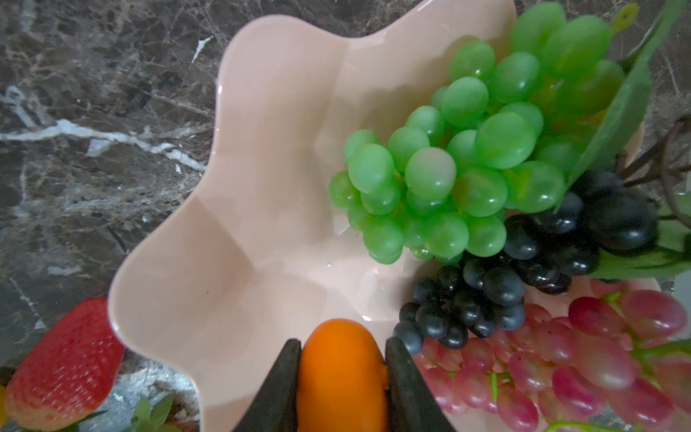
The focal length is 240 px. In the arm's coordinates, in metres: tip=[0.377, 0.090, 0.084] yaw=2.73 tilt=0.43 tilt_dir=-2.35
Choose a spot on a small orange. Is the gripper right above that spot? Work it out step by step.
Small orange: at (342, 380)
Spot straight below the gripper: (342, 352)
Offset right in the picture ≈ -0.004 m
Offset up in the picture ≈ 0.005 m, ignoring height (the point only appears below the landing spot because of the viewpoint)
Picture right, in the arm's axes = (cos(yaw), sin(yaw)) = (cos(2.73), sin(2.73)) = (-0.916, 0.400)
Picture up, in the arm's axes = (-sin(yaw), cos(yaw)) = (-0.400, -0.916)
Move = offset right * picture right + offset up * picture up = -0.004 * (-0.916, 0.400) + 0.005 * (-0.400, -0.916) = (0.002, -0.006) m
Goal = tip + move = (0.377, 0.090) + (0.002, -0.006) = (0.379, 0.084) m
Length of the move = sqrt(0.002^2 + (-0.006)^2) = 0.006 m
Lined up (within 0.02 m)? 0.006 < 0.02, so yes
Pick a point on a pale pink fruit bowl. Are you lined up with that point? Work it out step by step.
Pale pink fruit bowl: at (255, 264)
Spot straight below the gripper: (342, 352)
Offset right in the picture ≈ -0.039 m
Offset up in the picture ≈ 0.024 m
Picture right, in the arm's axes = (cos(yaw), sin(yaw)) = (cos(2.73), sin(2.73)) = (-0.916, 0.400)
Picture up, in the arm's axes = (-sin(yaw), cos(yaw)) = (-0.400, -0.916)
Move = offset right * picture right + offset up * picture up = -0.039 * (-0.916, 0.400) + 0.024 * (-0.400, -0.916) = (0.026, -0.038) m
Goal = tip + move = (0.377, 0.090) + (0.026, -0.038) = (0.403, 0.052) m
Length of the move = sqrt(0.026^2 + (-0.038)^2) = 0.046 m
Lined up (within 0.02 m)? 0.046 >= 0.02, so no
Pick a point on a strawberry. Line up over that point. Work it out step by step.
Strawberry: at (63, 380)
Spot straight below the gripper: (342, 352)
Offset right in the picture ≈ -0.129 m
Offset up in the picture ≈ -0.025 m
Picture right, in the arm's axes = (cos(yaw), sin(yaw)) = (cos(2.73), sin(2.73)) = (-0.916, 0.400)
Picture up, in the arm's axes = (-sin(yaw), cos(yaw)) = (-0.400, -0.916)
Move = offset right * picture right + offset up * picture up = -0.129 * (-0.916, 0.400) + (-0.025) * (-0.400, -0.916) = (0.128, -0.029) m
Goal = tip + move = (0.377, 0.090) + (0.128, -0.029) = (0.505, 0.061) m
Length of the move = sqrt(0.128^2 + (-0.029)^2) = 0.131 m
Lined up to begin with (within 0.02 m)? 0.131 >= 0.02, so no
